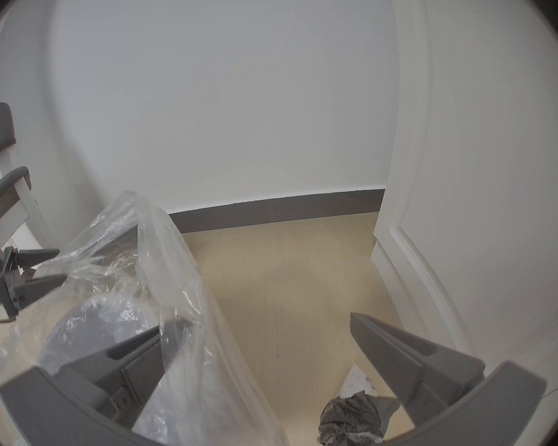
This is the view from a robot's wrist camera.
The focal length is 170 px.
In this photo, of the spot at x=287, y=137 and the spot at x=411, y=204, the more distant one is the spot at x=287, y=137.
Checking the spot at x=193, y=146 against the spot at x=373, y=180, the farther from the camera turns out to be the spot at x=373, y=180.
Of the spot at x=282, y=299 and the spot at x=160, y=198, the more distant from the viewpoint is the spot at x=160, y=198.
